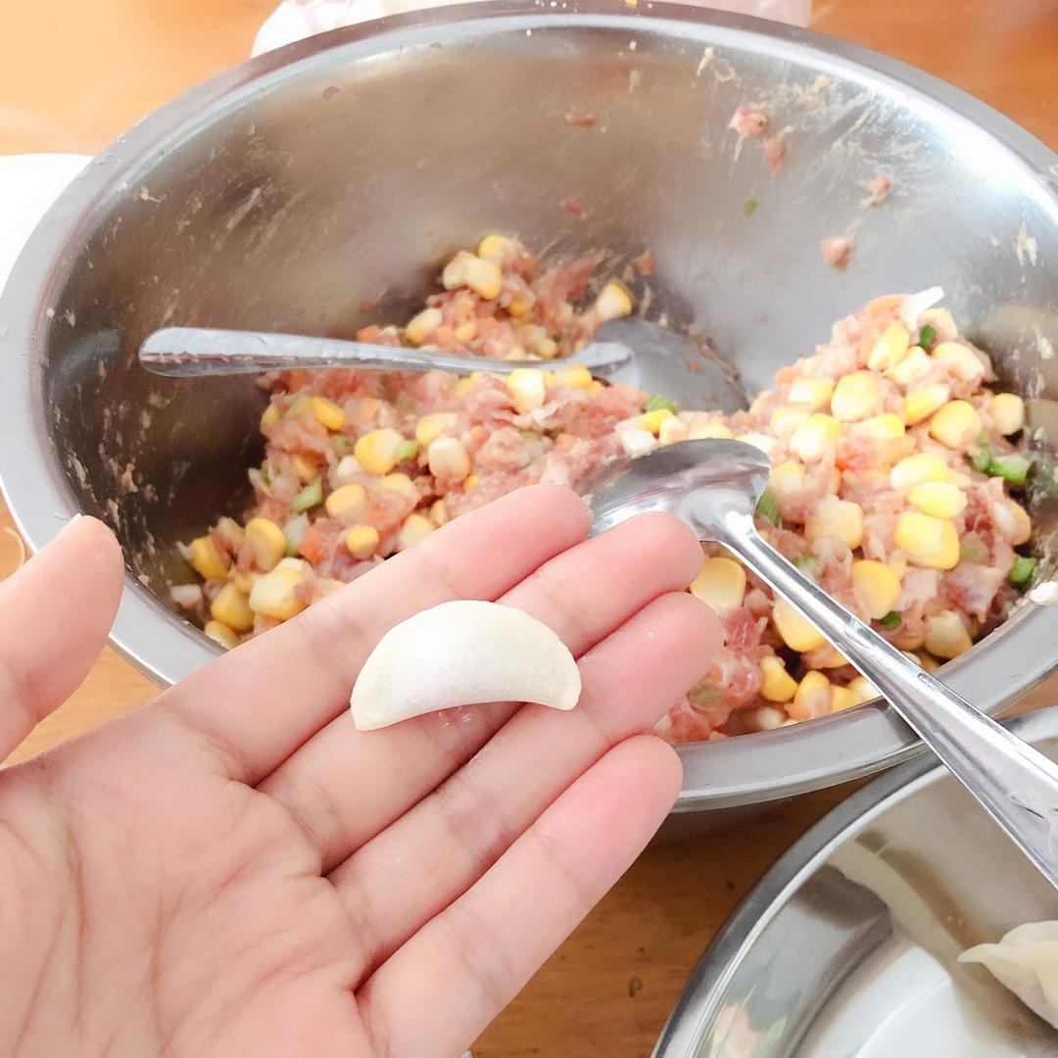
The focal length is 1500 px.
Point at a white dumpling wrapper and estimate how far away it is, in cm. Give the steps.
Location: (463, 664)
Endpoints: (358, 677), (571, 653)
Apparent size = √((571 - 358)² + (677 - 653)²) = 214 px
Real size ≈ 4.4 cm
Distance from the camera = focal length · real size / apparent size = 1500 · 4.4 / 214 = 30.8 cm
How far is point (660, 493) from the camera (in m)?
0.365
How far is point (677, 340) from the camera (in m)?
0.455
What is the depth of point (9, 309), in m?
0.347
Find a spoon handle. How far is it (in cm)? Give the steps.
Location: (321, 353)
Endpoints: (140, 348), (622, 360)
Apparent size = √((622 - 140)² + (360 - 348)²) = 482 px
Real size ≈ 12.3 cm
Distance from the camera = focal length · real size / apparent size = 1500 · 12.3 / 482 = 38.3 cm
